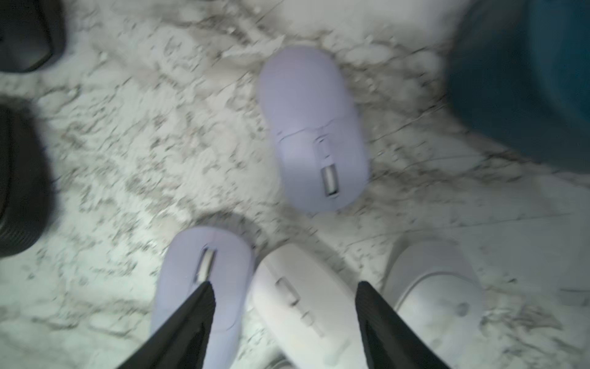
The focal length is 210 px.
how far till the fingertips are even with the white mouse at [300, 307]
0.023 m.

